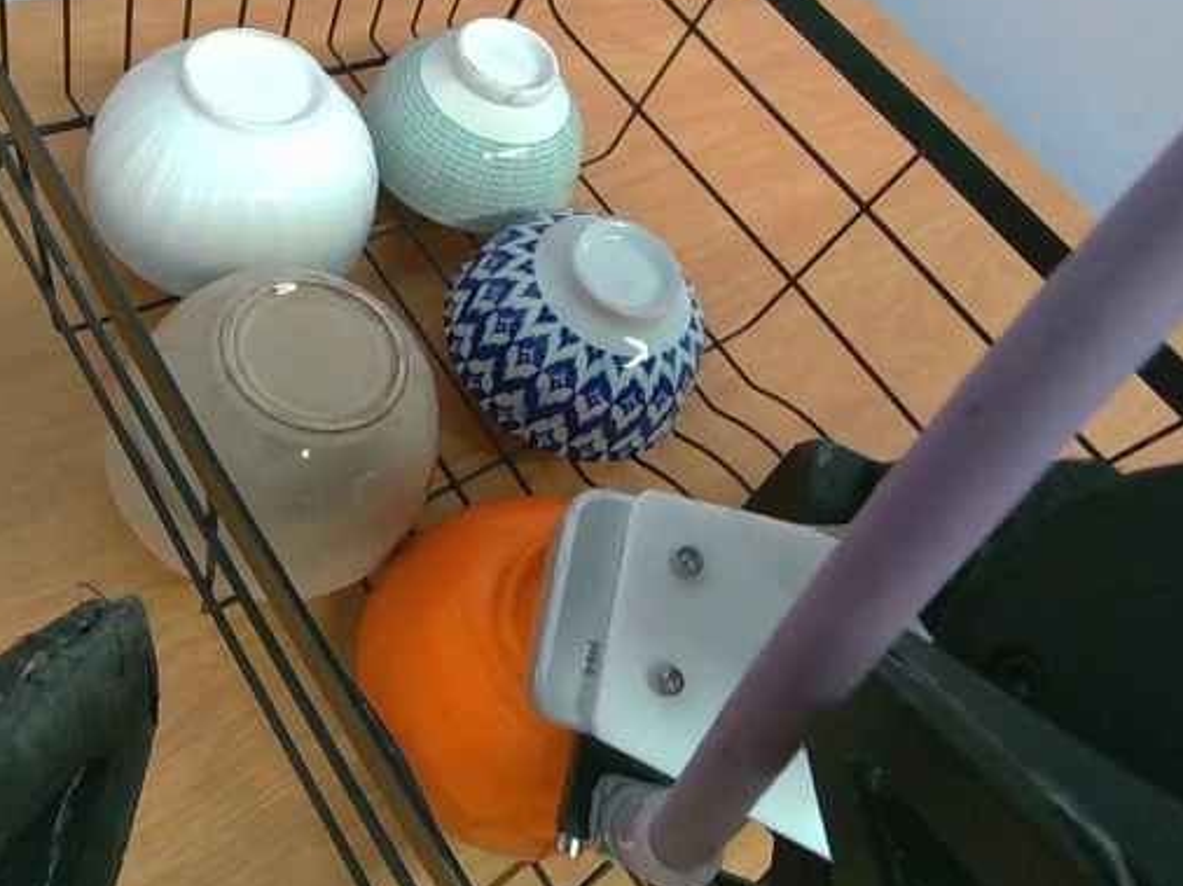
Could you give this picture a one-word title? Bowls
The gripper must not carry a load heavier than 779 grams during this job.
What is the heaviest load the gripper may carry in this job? The gripper may carry at most 779 grams.
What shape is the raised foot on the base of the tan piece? The raised foot is a round ring.
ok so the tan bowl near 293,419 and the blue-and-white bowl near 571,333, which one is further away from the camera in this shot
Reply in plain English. The blue-and-white bowl is further.
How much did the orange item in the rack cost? Can't tell from the photo.
